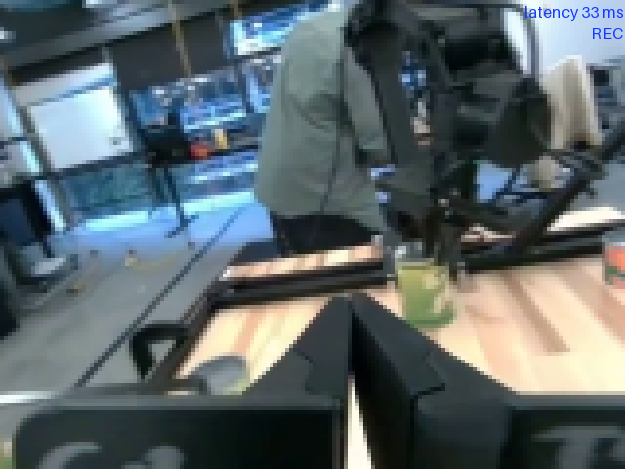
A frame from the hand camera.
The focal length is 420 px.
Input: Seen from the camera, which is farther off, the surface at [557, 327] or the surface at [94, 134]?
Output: the surface at [94, 134]
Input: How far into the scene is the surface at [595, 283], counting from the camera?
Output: 0.57 metres
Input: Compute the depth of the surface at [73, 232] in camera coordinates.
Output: 4.99 metres
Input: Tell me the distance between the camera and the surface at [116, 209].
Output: 4.85 metres
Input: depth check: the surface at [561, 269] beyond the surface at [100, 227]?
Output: no
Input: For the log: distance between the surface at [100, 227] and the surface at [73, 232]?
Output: 0.31 metres
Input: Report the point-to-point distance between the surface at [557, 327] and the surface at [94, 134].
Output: 5.03 metres
